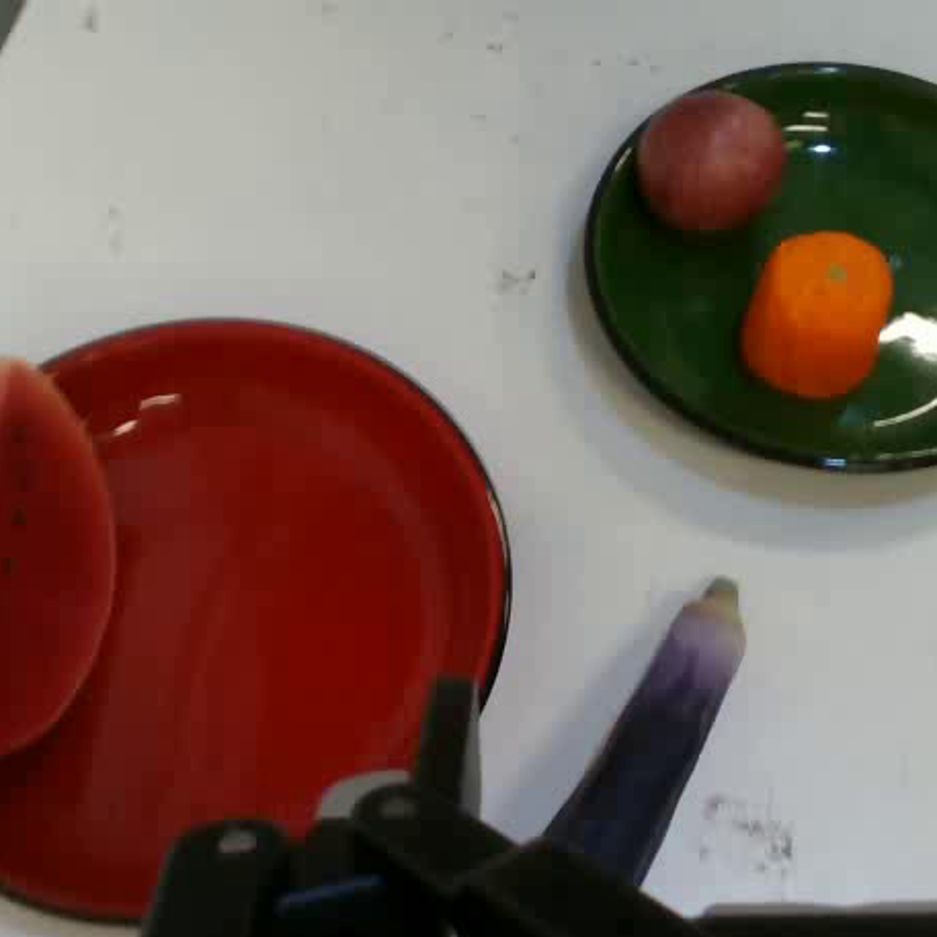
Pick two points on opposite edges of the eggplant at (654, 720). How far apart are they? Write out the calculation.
Physical size: about 3.1 cm
Endpoints: (626, 704), (702, 748)
Size in pixels = sqrt((702 - 626)^2 + (748 - 704)^2) = 88 px
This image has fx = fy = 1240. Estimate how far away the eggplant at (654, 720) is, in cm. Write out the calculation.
Depth = focal length * physical size / size in pixels = 1240 * 3.1 / 88 = 43.7 cm
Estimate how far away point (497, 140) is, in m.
0.626
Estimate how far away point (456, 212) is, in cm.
60.5
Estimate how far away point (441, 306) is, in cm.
57.8
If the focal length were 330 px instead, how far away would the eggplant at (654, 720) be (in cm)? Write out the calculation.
Depth = focal length * physical size / size in pixels = 330 * 3.1 / 88 = 11.6 cm
